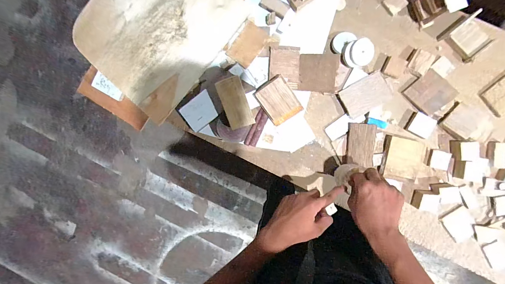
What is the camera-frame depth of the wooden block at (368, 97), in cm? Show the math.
Edges: (344, 108), (390, 84)
True span across the view: about 12.0 cm
Span in pixels = sqrt((390 - 344)^2 + (108 - 84)^2) = 52 px
Focal length: about 220 px
Depth = focal length * true span / span in pixels = 220 * 12.0 / 52 = 50.8 cm
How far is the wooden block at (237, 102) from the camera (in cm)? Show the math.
Edges: (226, 78), (244, 127)
True span across the view: about 12.1 cm
Span in pixels = sqrt((244 - 226)^2 + (127 - 78)^2) = 52 px
Depth = focal length * true span / span in pixels = 220 * 12.1 / 52 = 51.2 cm
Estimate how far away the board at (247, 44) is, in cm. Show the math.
Edges: (260, 26), (235, 61)
True span across the view: about 10.2 cm
Span in pixels = sqrt((260 - 235)^2 + (61 - 26)^2) = 43 px
Depth = focal length * true span / span in pixels = 220 * 10.2 / 43 = 52.2 cm
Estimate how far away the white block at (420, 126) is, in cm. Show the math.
Edges: (409, 118), (433, 131)
True span across the view: about 6.3 cm
Span in pixels = sqrt((433 - 409)^2 + (131 - 118)^2) = 27 px
Depth = focal length * true span / span in pixels = 220 * 6.3 / 27 = 51.3 cm
